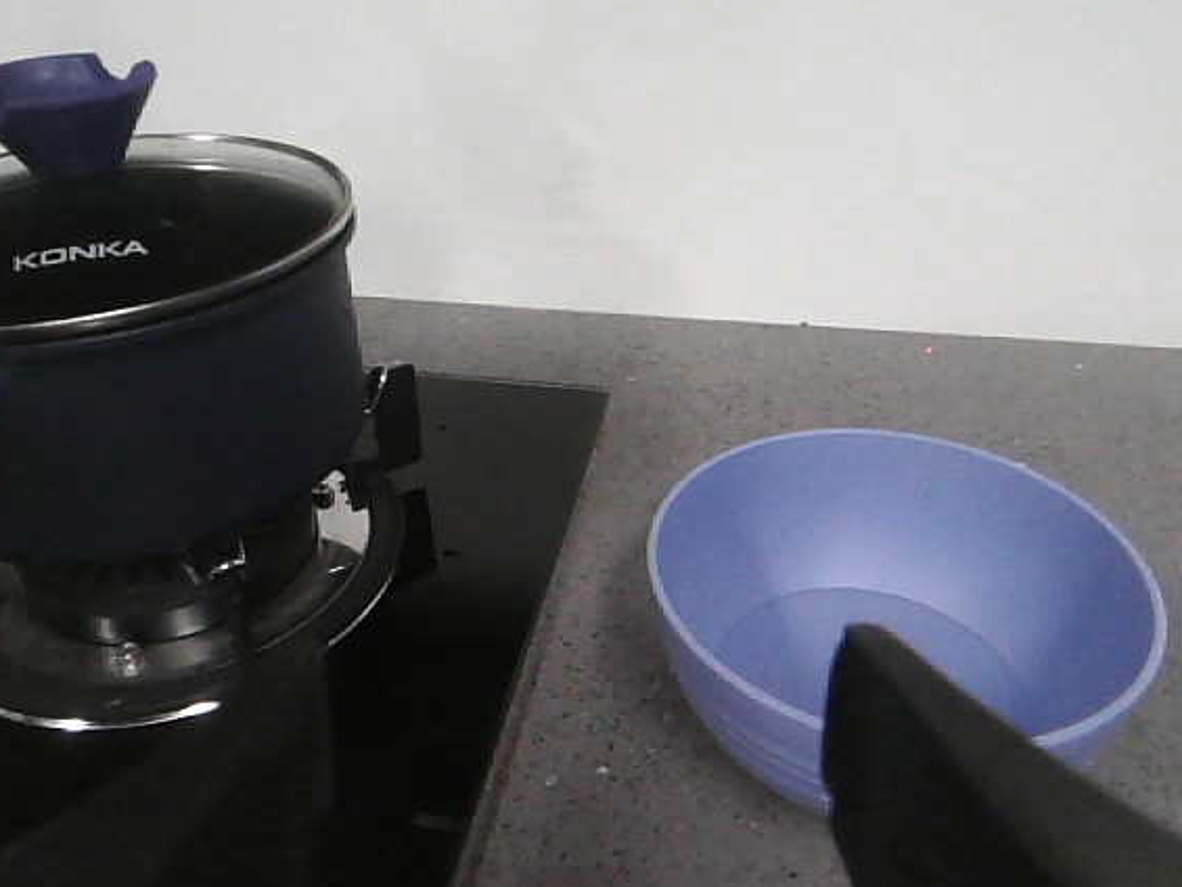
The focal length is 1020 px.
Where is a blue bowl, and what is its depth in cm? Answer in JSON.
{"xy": [800, 536], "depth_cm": 38.3}
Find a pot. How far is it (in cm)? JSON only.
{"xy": [134, 352], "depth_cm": 28.9}
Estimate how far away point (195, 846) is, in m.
0.077
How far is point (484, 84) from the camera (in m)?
0.566
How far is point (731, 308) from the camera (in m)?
0.615
